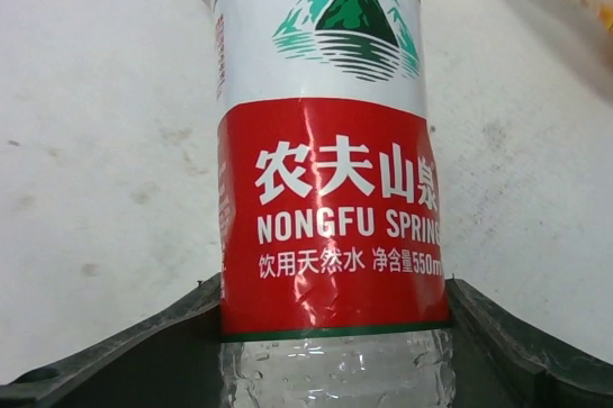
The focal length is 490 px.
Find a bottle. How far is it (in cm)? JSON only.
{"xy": [337, 341], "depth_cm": 9.8}
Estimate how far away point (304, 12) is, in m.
0.108
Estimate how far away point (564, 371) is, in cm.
7.7
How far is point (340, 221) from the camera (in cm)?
10.1
